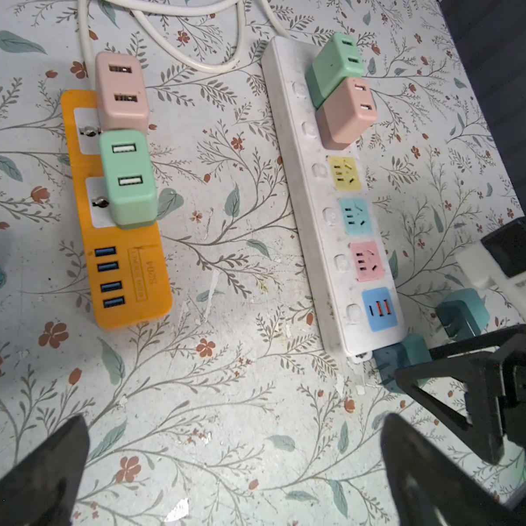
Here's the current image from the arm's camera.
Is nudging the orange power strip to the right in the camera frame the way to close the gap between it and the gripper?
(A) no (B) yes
B
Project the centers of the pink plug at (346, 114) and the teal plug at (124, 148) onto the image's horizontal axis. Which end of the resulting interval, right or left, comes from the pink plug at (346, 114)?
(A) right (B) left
A
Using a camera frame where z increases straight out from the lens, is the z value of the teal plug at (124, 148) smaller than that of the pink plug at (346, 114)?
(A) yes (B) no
A
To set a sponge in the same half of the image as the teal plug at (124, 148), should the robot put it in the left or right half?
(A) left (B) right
A
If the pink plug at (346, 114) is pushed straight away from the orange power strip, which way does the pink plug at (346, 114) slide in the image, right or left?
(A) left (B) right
B
